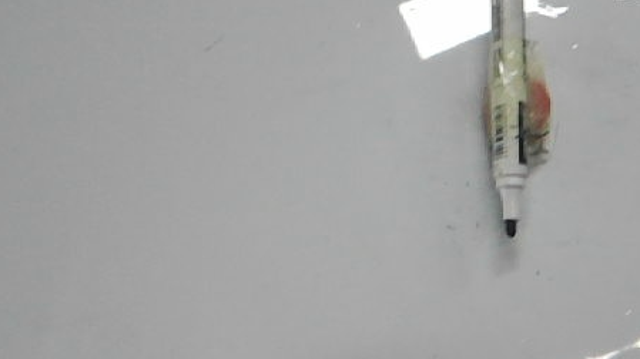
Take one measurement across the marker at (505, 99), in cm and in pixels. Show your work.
Physical size ≈ 1.6 cm
Edges: (489, 99), (526, 99)
Size in pixels = 526 - 489 = 37 px
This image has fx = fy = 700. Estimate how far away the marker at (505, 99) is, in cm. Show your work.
Distance from the camera = focal length × physical size / size in pixels = 700 × 1.6 / 37 = 30.3 cm
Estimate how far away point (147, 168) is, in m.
0.34
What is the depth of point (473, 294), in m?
0.32
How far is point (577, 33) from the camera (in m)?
0.33
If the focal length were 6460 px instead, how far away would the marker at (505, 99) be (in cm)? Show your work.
Distance from the camera = focal length × physical size / size in pixels = 6460 × 1.6 / 37 = 279.4 cm
